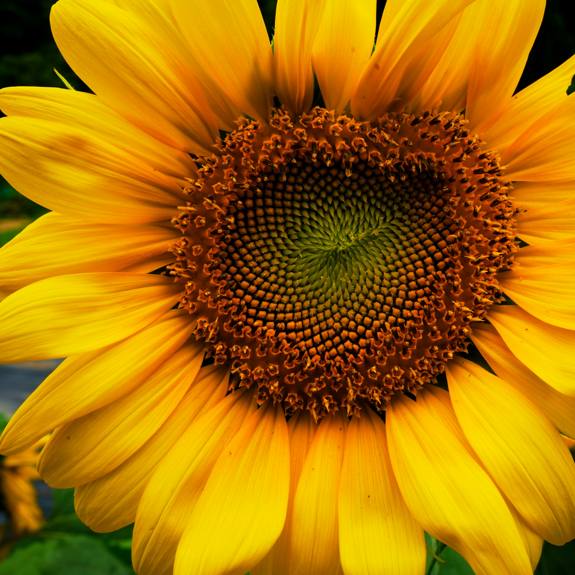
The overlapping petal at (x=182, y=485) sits 0.282m from the camera.
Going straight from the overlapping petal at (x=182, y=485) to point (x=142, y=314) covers 0.058m.
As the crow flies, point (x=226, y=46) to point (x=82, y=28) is 0.044m.
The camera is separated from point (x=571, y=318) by 0.282m.
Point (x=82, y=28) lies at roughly 0.272m from the camera.
